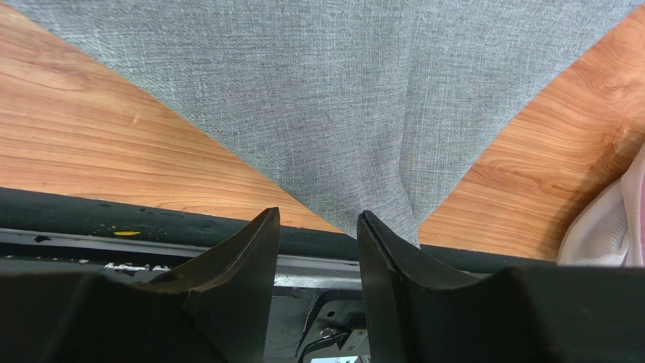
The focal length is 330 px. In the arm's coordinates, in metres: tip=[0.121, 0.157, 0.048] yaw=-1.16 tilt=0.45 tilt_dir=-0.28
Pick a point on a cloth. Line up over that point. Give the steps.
Cloth: at (359, 94)
Spot straight below the gripper: (313, 211)
Gap right in the picture ≈ 0.027 m
Gap up in the picture ≈ 0.049 m
Picture right, in the arm's axes = (cos(yaw), sin(yaw)) = (cos(-1.16), sin(-1.16)) = (0.399, -0.917)
Picture up, in the arm's axes = (-sin(yaw), cos(yaw)) = (0.917, 0.399)
Move = gap right * picture right + gap up * picture up = 0.027 * (0.399, -0.917) + 0.049 * (0.917, 0.399) = (0.056, -0.005) m
New position = tip + move = (0.121, 0.157) + (0.056, -0.005) = (0.177, 0.152) m
Distance to move = sqrt(0.056^2 + (-0.005)^2) = 0.056 m
Already lined up (within 0.02 m)? 0.056 >= 0.02, so no
